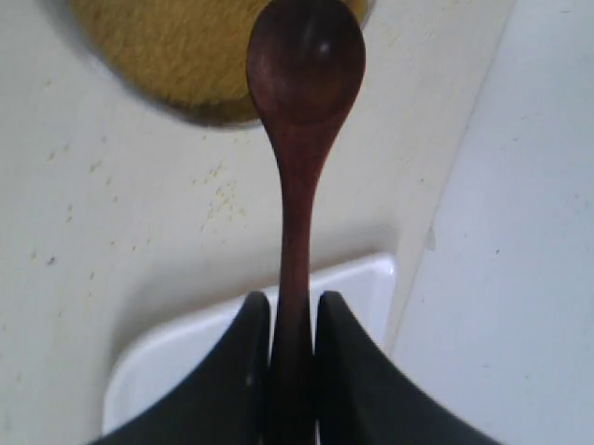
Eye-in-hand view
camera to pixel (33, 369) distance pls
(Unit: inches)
Relative to the camera, pixel (33, 369) sits at a depth of 8.5 in.
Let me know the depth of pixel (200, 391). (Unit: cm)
Pixel (200, 391) appears at a camera distance of 7.4 cm.
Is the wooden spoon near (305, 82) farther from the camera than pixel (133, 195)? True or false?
False.
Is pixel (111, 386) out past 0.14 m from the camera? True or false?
True.
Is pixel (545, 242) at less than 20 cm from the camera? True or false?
False.
